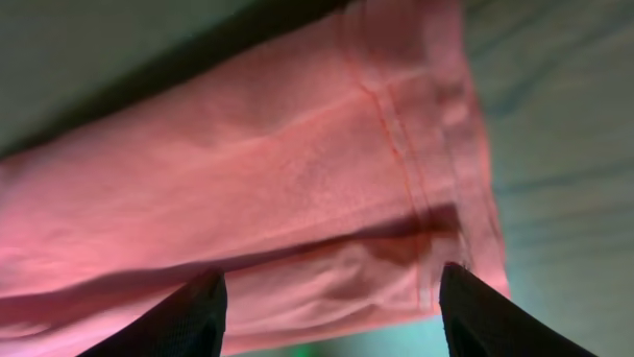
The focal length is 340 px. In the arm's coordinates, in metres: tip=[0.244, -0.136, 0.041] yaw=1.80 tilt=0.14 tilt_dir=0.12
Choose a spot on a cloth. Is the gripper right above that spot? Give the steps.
Cloth: at (293, 173)
Where the gripper would land: (332, 187)
Error right in the image ≈ -0.016 m
Error up in the image ≈ 0.007 m
Image right, in the arm's axes = (cos(yaw), sin(yaw)) = (cos(1.80), sin(1.80)) = (-0.227, 0.974)
Image up, in the arm's axes = (-sin(yaw), cos(yaw)) = (-0.974, -0.227)
Move = error right × image right + error up × image up = -0.016 × (-0.227, 0.974) + 0.007 × (-0.974, -0.227) = (-0.003, -0.017) m
Target = tip + move = (0.244, -0.136) + (-0.003, -0.017) = (0.241, -0.153) m
Distance to move = √((-0.003)² + (-0.017)²) = 0.017 m
Lined up (within 0.02 m)? 0.017 < 0.02, so yes
